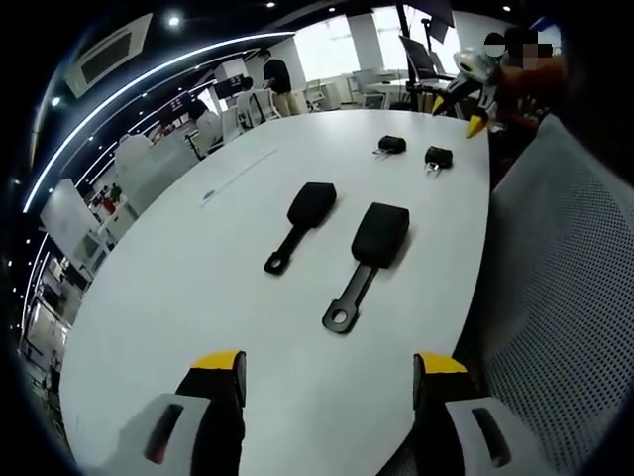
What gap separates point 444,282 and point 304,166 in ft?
1.222

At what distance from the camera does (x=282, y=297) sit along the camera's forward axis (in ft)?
0.766

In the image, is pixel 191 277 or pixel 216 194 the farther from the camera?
pixel 216 194

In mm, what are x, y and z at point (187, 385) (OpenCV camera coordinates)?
(-61, 58, 64)

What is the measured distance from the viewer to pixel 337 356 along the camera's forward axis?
17.6 centimetres

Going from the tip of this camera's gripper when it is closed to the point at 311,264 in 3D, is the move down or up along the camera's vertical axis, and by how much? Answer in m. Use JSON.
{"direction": "up", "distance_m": 0.045}

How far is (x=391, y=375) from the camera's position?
0.153 metres

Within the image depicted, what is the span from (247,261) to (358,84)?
2387mm

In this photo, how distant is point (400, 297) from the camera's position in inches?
7.81

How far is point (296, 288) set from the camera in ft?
0.777

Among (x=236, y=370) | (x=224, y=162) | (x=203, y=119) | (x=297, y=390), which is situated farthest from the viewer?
(x=203, y=119)

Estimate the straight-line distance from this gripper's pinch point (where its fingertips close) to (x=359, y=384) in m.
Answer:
0.072

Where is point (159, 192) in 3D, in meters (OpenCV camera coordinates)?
(-0.866, -0.311, 0.801)

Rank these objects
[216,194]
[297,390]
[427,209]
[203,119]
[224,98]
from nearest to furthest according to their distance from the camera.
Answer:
[297,390]
[427,209]
[216,194]
[203,119]
[224,98]

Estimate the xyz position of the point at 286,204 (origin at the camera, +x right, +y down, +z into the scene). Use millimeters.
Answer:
(-70, -83, 351)

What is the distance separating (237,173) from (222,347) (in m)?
0.493

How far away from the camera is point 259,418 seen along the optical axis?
14.7cm

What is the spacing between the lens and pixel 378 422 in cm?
12.8

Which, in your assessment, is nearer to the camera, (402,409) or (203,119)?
(402,409)

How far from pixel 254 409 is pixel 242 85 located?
3743 millimetres

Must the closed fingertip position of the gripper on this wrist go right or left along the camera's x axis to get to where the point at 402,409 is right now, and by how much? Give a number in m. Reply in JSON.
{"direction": "right", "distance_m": 0.059}

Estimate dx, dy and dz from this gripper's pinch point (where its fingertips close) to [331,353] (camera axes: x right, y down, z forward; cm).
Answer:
(0.0, 3.5, 6.4)

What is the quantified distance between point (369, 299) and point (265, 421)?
161 mm

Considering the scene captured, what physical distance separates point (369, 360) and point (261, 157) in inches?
23.72

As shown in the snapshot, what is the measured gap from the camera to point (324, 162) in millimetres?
428

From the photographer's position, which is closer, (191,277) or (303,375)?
(303,375)

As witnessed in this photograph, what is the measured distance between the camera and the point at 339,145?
0.477 m
